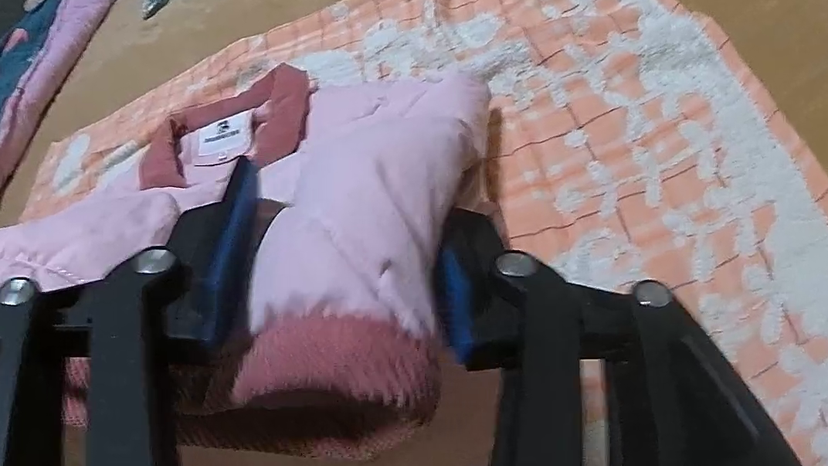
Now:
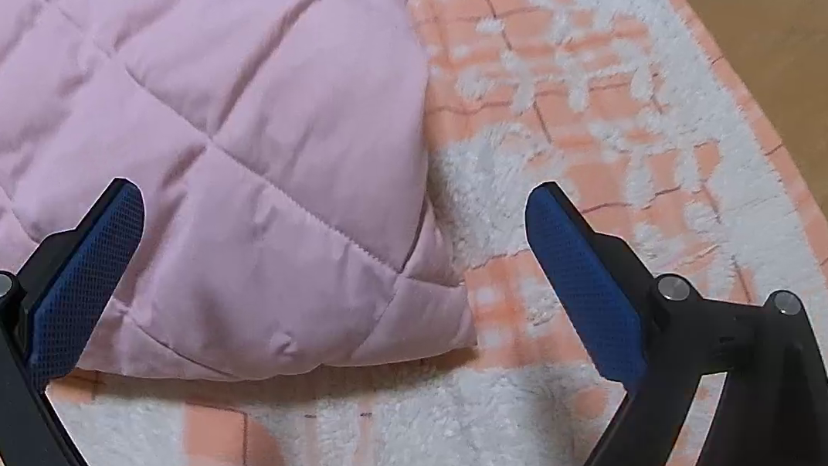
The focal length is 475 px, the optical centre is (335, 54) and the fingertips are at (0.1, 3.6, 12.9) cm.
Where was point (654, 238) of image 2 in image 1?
[716, 304]
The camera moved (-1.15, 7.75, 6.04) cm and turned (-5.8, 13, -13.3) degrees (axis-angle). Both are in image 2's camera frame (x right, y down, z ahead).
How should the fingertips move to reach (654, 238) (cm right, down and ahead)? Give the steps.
Same point in image 1: (716, 304)
Lens distortion: too large to triangulate
Depth ≈ 16.8 cm
Right of the camera ≈ 14.5 cm
Down from the camera ≈ 8.4 cm
From the fingertips = (right, down, depth) - fingertips = (14.5, 8.4, 16.8) - (0.1, 3.6, 12.9) = (14.4, 4.8, 3.9) cm
Between the fingers? no
